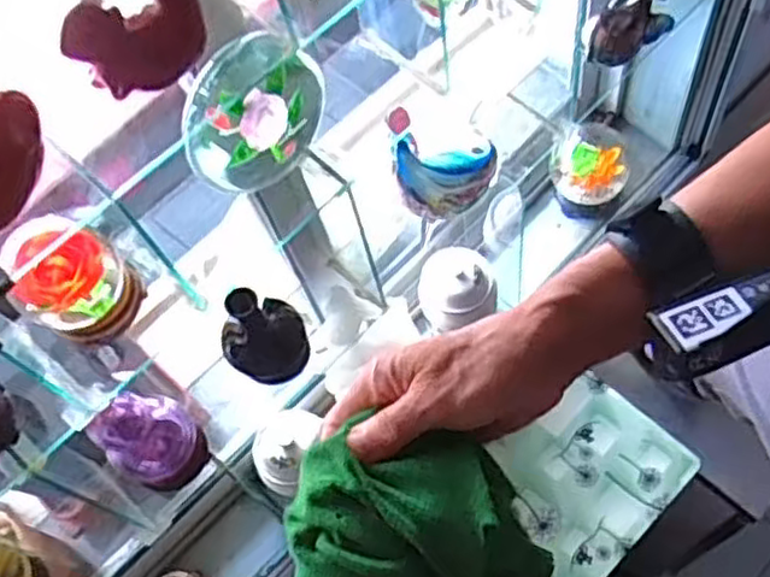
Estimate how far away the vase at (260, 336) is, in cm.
74.7
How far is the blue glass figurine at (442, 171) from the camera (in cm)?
82.4
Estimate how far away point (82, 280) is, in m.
0.531
